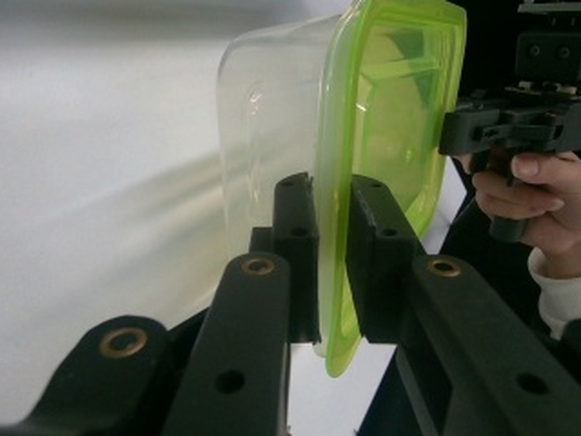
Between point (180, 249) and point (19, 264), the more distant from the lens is point (180, 249).
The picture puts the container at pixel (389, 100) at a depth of 176 mm.
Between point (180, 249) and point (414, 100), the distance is 129 mm.
